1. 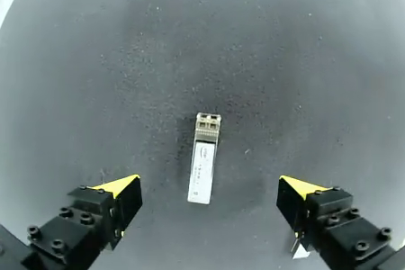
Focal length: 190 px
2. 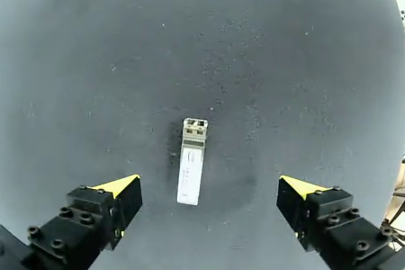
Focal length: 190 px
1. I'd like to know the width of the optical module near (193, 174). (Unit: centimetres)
1.3 cm.
